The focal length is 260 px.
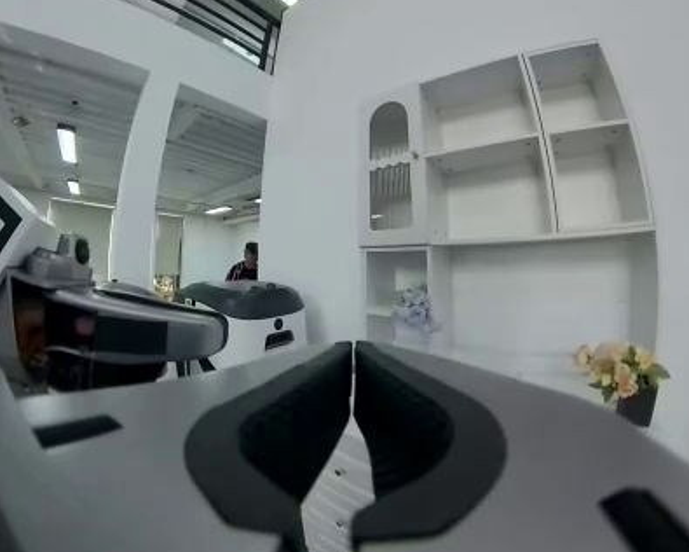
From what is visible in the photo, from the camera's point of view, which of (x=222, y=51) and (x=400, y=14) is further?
(x=222, y=51)

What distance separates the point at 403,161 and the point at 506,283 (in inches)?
24.66

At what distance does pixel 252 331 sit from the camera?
44.76 inches

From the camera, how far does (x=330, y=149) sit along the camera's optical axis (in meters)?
1.49

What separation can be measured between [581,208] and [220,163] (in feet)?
13.57

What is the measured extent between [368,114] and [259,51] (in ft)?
6.88

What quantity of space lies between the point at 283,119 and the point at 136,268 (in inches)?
58.50

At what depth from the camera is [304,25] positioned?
5.450ft

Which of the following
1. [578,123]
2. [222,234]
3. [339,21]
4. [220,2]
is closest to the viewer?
[578,123]

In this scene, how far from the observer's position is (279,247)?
6.021ft

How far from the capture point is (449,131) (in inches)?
40.23

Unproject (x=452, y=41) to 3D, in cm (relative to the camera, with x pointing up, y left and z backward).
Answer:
(114.2, -54.9, -92.5)

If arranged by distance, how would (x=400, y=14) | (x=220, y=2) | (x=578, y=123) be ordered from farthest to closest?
(x=220, y=2) → (x=400, y=14) → (x=578, y=123)

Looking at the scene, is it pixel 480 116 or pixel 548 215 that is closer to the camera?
pixel 548 215

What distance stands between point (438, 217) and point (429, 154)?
0.24m

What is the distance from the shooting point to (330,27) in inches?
57.31

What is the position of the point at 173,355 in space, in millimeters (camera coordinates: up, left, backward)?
(-52, 103, -150)

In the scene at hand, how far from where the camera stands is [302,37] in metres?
1.67

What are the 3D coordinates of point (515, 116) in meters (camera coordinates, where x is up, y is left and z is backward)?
(0.626, -0.715, -0.835)

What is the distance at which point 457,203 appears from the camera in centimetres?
103.9

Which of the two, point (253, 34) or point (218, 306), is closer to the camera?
point (218, 306)

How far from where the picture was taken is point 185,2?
52.56 inches

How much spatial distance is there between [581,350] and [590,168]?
669 millimetres
